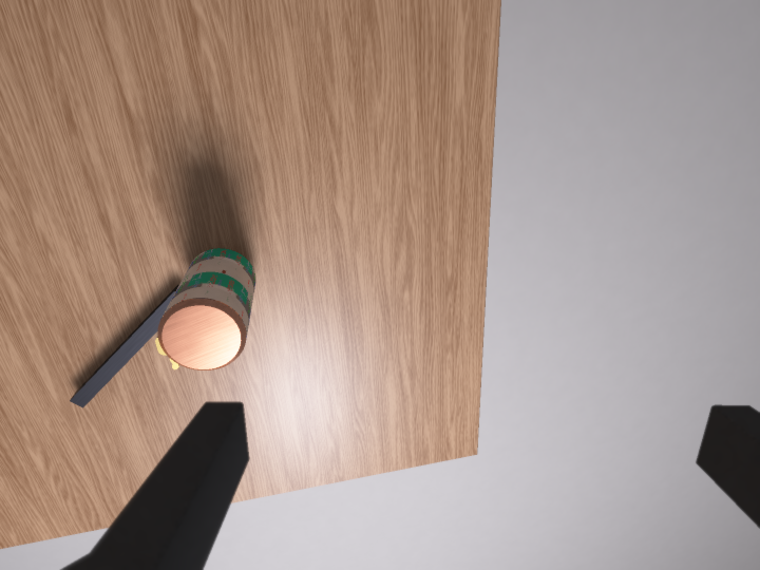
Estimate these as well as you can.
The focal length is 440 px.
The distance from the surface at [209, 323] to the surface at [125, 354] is 175 millimetres.
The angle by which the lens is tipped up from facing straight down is 27 degrees.
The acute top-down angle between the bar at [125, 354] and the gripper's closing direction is 43 degrees.
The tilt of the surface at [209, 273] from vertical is 0 degrees.
